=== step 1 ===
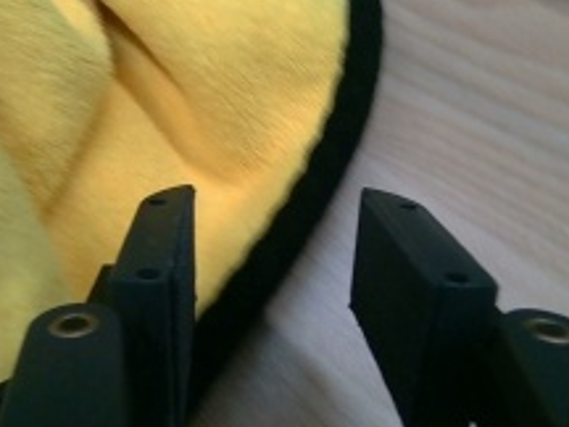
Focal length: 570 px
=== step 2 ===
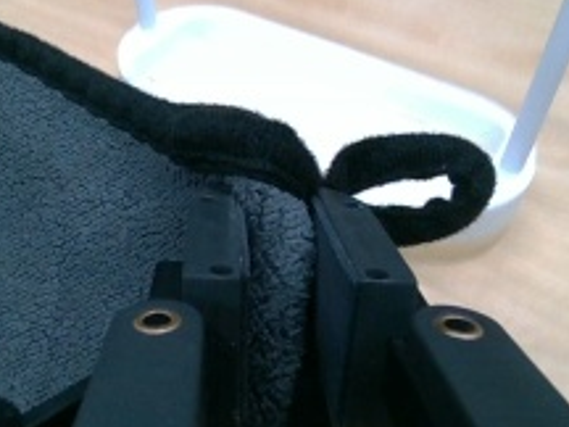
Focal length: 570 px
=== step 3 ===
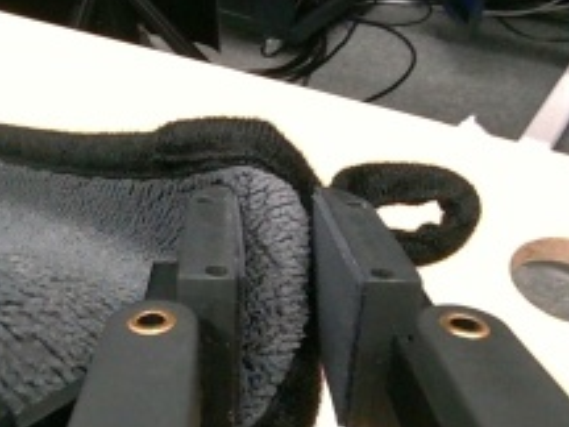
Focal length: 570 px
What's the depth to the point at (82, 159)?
0.125 metres.
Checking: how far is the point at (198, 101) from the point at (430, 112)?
Around 1.133 metres, point to point.
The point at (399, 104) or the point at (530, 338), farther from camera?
The point at (399, 104) is the more distant one.
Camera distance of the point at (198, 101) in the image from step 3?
Close to 0.380 metres.
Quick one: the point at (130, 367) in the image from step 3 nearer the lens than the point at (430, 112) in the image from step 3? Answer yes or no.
Yes.
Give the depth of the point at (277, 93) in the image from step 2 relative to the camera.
It's roughly 0.239 metres from the lens.
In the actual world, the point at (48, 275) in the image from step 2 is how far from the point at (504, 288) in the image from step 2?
Roughly 0.142 metres.
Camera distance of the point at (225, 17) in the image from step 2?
Somewhere near 0.253 metres.
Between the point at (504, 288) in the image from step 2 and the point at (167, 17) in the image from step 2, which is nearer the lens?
the point at (504, 288) in the image from step 2
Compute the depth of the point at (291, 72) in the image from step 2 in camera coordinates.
The camera is 0.249 metres from the point at (291, 72) in the image from step 2.
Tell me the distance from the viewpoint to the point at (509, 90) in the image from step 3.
That's 1.467 metres.
